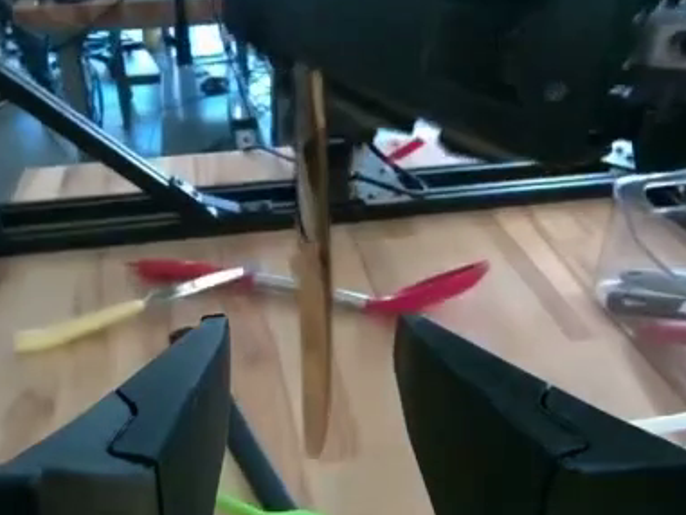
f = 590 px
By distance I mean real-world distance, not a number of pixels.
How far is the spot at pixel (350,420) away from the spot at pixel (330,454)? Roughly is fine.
3cm
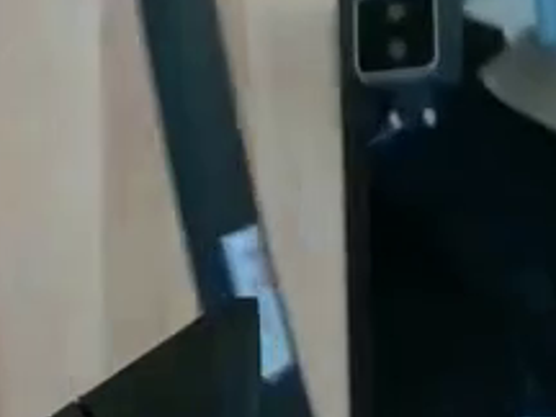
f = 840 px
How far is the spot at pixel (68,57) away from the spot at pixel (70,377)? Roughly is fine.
11cm
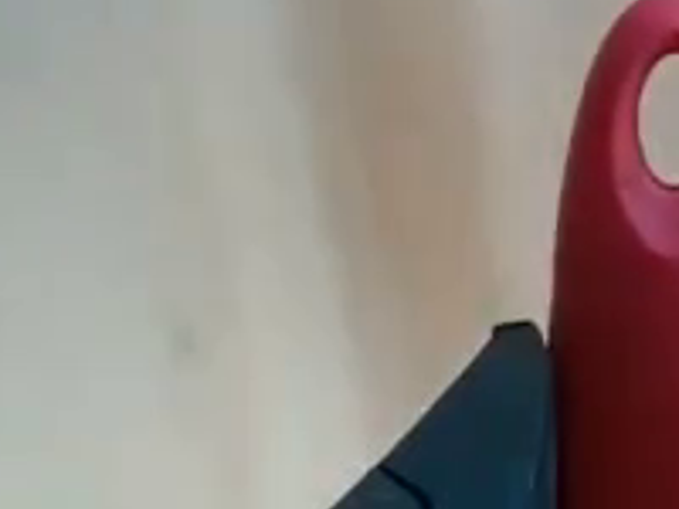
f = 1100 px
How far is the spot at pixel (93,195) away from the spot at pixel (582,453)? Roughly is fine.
12cm
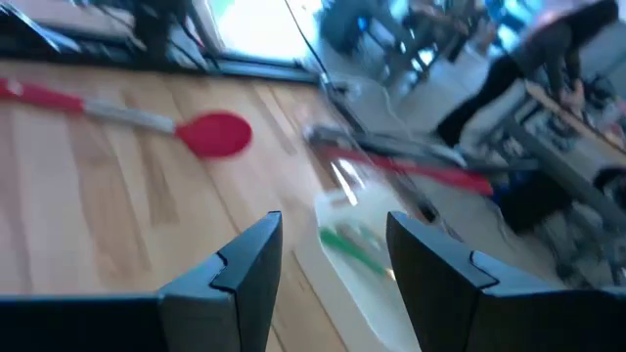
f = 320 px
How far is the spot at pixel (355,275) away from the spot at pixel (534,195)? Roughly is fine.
266cm
